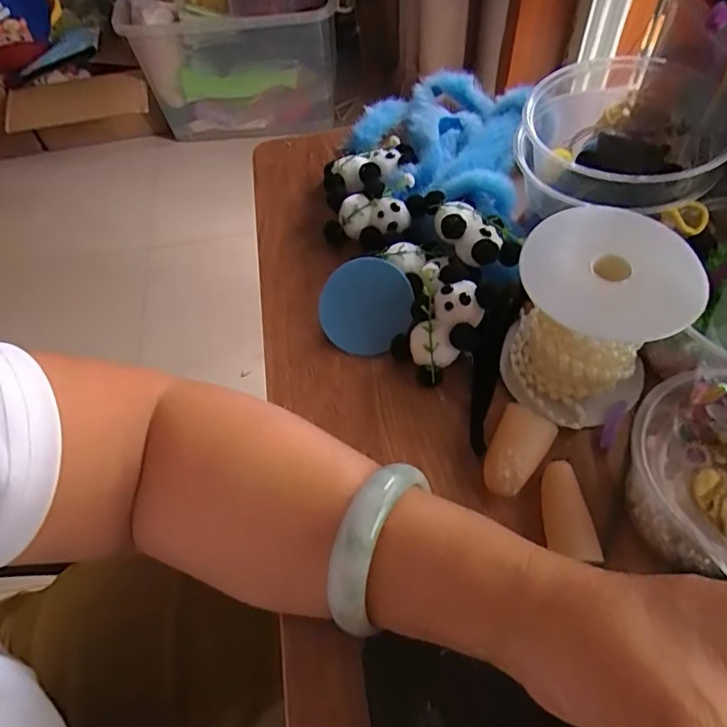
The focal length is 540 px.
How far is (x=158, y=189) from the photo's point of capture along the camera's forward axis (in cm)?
143.8

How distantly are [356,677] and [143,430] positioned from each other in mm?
143

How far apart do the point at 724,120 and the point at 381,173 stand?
203 mm

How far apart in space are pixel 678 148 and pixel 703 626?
0.275m

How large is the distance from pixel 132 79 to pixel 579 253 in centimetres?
144.5

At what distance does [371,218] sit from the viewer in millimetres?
357

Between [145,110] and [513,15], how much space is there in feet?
2.925

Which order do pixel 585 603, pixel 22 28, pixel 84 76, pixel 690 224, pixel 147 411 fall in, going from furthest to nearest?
pixel 84 76 → pixel 22 28 → pixel 690 224 → pixel 147 411 → pixel 585 603

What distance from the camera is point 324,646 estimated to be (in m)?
0.240

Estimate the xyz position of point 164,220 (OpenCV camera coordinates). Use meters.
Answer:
(-0.514, -0.370, 1.406)

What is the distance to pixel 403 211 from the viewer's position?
35.6 centimetres

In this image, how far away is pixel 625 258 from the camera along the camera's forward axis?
0.246 meters

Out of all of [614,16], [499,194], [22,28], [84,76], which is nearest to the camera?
[499,194]

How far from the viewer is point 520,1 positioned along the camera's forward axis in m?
1.007

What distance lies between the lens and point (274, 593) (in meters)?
0.239

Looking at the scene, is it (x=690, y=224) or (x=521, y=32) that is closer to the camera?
(x=690, y=224)

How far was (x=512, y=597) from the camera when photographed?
18.3cm

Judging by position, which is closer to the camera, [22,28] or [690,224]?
[690,224]

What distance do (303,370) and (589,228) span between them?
174mm

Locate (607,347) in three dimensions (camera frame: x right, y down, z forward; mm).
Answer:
(115, -8, 257)

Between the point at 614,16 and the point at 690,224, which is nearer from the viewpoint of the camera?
the point at 690,224

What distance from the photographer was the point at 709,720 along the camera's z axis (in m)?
0.140

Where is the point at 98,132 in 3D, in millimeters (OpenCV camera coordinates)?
(-691, -601, 1417)
